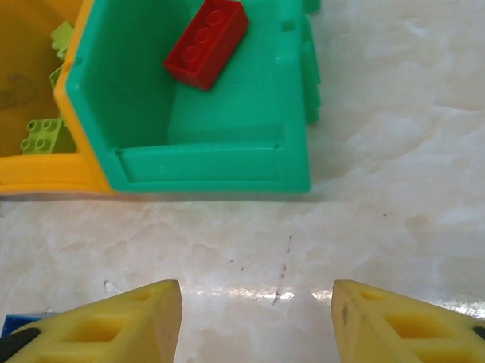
So, the red brick at (208, 41) or the green bin at (200, 165), which would you say is farther from the gripper's fingertips?
The red brick
In the wrist camera image, does the orange bin at (32, 183) need to be moved right or left to be at the red brick at (208, 41)?
Right
Does pushing the gripper 0.1 metres ahead make its fingertips overshoot the orange bin at (32, 183)?
No
